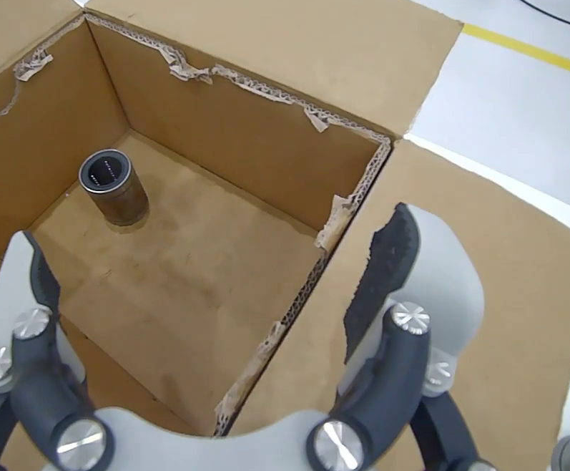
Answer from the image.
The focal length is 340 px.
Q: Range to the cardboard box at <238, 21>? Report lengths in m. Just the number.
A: 0.256
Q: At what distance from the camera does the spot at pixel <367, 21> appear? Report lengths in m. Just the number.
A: 0.255
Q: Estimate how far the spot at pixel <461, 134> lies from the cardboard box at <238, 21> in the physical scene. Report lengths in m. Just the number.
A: 1.264
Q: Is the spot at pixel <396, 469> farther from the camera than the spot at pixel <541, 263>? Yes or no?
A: no
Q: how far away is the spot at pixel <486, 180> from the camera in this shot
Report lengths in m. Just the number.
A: 0.220
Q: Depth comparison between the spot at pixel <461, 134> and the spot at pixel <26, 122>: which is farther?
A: spot at pixel <461, 134>
